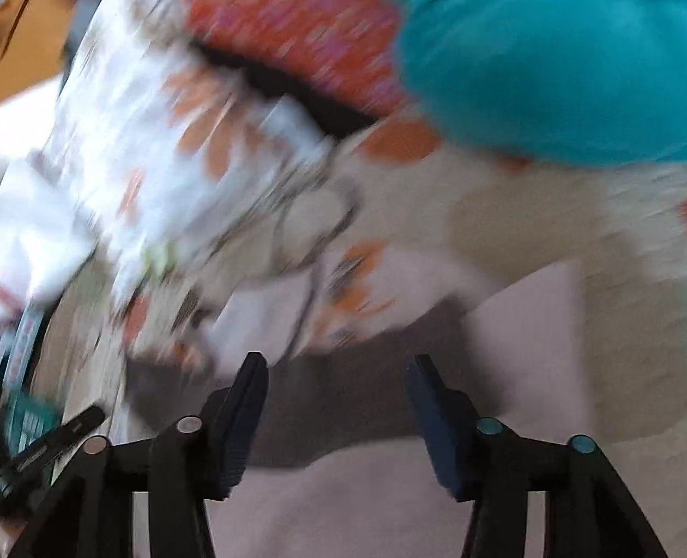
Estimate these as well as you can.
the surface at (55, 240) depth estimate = 0.537m.
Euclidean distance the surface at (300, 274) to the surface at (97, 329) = 0.516m.
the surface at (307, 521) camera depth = 0.148m.
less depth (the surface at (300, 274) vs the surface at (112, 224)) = The surface at (300, 274).
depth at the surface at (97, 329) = 0.518m.
